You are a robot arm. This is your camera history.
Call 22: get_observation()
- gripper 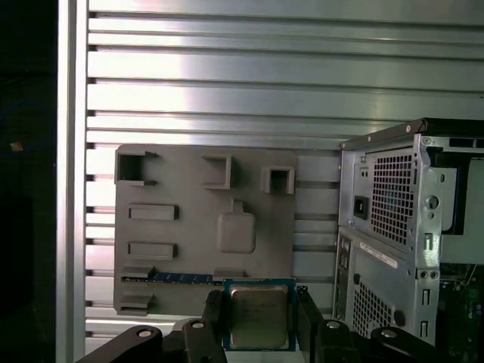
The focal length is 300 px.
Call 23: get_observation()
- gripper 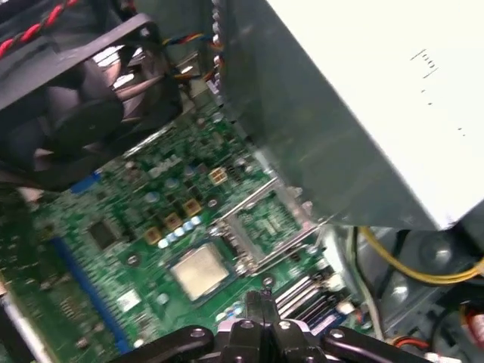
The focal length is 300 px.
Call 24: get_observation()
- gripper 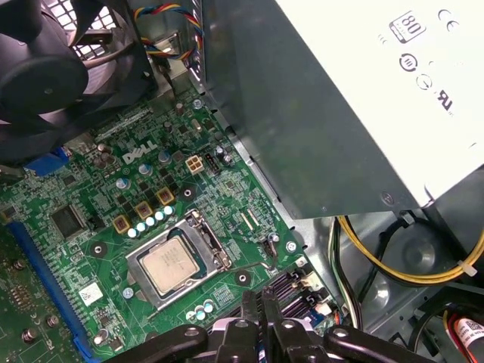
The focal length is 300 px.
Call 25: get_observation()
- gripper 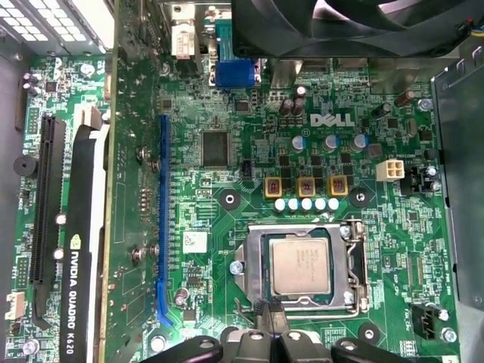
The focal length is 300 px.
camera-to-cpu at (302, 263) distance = 0.161 metres
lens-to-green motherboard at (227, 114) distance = 0.177 metres
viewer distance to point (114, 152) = 0.101 metres
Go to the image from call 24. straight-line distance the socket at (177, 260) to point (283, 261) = 0.077 metres
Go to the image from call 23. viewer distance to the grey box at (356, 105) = 0.106 metres
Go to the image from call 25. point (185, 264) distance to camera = 0.164 metres
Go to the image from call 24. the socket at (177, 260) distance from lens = 0.212 metres
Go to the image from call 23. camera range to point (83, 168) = 0.181 metres
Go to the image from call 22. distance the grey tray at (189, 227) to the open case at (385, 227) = 0.216 metres
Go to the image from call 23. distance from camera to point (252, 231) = 0.239 metres
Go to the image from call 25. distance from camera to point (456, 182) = 0.174 metres
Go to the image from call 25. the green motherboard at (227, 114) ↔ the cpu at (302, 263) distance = 0.095 metres
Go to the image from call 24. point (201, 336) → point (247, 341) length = 0.016 metres
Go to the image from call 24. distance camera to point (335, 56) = 0.097 metres
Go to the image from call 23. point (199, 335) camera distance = 0.101 metres
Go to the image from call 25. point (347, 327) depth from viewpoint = 0.162 metres
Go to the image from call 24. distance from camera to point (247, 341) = 0.095 metres
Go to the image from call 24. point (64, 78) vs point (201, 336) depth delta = 0.030 metres
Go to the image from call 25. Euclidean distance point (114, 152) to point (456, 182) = 0.185 metres
